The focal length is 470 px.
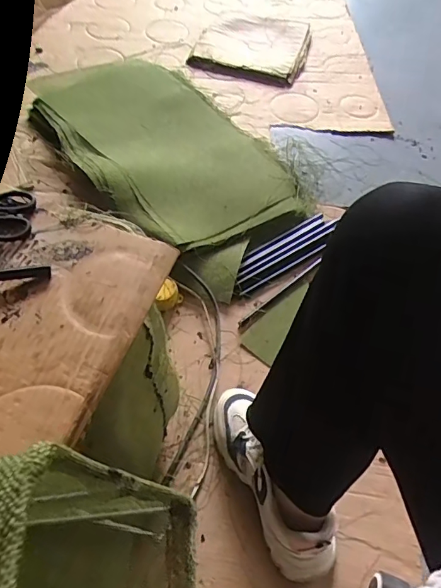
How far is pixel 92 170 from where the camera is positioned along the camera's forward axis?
2.946ft

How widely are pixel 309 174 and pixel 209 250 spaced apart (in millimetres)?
324

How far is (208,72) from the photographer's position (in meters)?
1.185

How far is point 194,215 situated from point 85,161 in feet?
0.837

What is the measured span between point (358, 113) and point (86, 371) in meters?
0.999

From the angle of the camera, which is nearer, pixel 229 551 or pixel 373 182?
pixel 229 551

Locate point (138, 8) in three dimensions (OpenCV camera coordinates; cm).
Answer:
(-23.5, -82.2, 135.1)

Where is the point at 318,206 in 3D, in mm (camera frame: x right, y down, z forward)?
(200, -178, 958)

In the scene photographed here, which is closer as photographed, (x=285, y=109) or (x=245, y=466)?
(x=245, y=466)

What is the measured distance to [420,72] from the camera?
1.158 m

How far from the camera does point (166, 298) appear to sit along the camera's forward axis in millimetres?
800

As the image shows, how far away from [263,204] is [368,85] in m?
0.555

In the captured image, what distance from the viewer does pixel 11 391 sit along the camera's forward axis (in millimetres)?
379

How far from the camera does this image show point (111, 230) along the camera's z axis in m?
0.473

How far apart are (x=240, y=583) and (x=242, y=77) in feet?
3.524

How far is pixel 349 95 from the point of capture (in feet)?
3.834

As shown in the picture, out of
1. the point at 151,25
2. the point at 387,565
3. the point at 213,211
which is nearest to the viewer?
the point at 387,565

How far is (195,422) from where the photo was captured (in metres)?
0.708

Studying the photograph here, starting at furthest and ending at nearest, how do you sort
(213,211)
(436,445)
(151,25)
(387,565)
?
(151,25)
(213,211)
(387,565)
(436,445)

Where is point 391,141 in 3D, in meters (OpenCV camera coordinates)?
(0.393, -0.351, 1.081)

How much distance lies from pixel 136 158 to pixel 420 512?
30.22 inches

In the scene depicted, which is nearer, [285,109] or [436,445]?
[436,445]

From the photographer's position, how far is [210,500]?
0.652m
